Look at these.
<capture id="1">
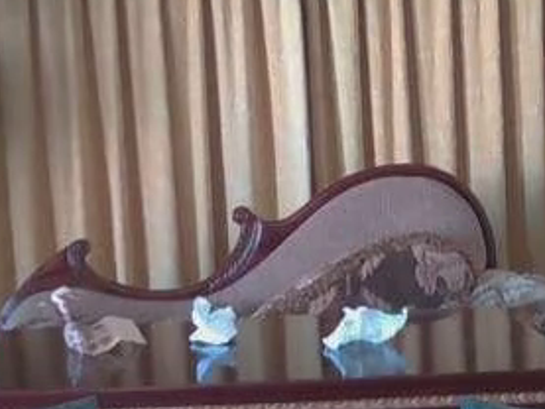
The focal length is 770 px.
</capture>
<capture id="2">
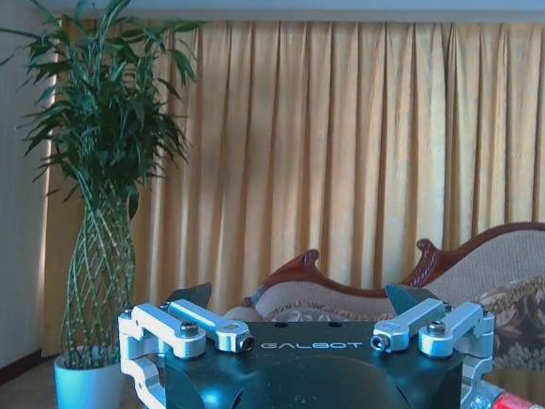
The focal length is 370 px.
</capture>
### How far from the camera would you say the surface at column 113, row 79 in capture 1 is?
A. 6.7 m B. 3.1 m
B

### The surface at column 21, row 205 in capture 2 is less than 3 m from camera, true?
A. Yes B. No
A

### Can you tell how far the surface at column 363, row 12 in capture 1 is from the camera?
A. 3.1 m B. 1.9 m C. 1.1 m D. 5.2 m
A

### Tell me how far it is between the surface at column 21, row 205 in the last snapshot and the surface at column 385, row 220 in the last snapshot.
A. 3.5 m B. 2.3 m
B

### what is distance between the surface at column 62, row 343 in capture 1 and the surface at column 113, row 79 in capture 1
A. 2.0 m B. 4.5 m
A

